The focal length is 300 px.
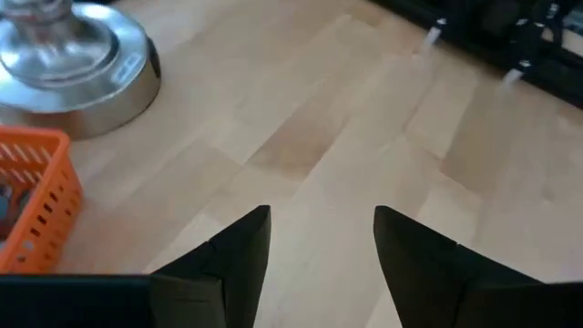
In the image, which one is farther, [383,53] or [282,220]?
[383,53]

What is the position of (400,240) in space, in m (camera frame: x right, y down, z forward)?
(0.030, 0.021, 0.084)

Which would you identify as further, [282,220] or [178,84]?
[178,84]

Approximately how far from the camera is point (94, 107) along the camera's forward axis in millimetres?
213

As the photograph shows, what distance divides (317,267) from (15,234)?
169mm

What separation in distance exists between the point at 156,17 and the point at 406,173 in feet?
0.997

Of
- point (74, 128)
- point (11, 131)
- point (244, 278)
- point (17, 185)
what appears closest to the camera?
point (244, 278)

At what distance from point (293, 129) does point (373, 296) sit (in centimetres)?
15.0

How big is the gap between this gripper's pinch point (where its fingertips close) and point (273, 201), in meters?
0.122

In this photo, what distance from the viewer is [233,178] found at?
234mm

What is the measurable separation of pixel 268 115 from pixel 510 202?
0.233m

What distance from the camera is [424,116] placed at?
0.302 meters

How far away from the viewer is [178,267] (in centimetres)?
6.1

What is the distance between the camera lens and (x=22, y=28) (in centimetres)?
19.7

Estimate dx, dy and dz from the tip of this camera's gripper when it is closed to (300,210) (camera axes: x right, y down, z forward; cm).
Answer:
(-0.5, 1.4, 11.9)

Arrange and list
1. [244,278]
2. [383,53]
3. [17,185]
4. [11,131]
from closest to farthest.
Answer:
[244,278]
[11,131]
[17,185]
[383,53]

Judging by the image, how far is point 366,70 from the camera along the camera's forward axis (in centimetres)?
32.4

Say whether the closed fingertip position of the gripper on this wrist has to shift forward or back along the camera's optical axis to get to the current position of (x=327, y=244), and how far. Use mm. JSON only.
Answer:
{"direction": "forward", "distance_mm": 108}

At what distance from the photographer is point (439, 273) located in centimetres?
6.6

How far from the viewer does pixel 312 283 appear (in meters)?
0.202

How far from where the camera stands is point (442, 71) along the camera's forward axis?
0.344 meters

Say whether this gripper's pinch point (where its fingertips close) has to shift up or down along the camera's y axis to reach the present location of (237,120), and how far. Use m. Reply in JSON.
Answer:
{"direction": "up", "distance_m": 0.060}

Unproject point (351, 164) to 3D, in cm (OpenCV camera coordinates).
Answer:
(5.0, -0.2, 25.7)

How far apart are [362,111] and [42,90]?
259mm

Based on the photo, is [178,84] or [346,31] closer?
[178,84]

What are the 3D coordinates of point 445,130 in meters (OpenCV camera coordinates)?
(0.153, -0.037, 0.296)

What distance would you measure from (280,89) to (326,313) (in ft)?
0.658
